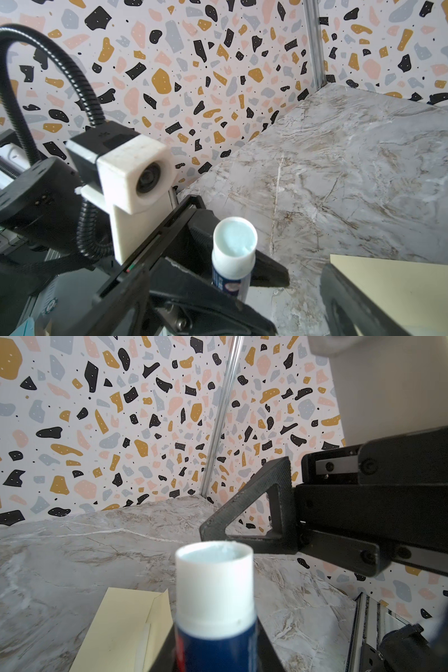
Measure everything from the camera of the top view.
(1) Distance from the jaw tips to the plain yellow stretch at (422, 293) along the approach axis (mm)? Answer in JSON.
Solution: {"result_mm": 105}
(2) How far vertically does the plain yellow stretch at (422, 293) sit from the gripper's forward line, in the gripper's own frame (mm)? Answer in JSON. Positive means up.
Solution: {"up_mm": -193}
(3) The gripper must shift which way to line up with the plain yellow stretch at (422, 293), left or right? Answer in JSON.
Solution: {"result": "right"}
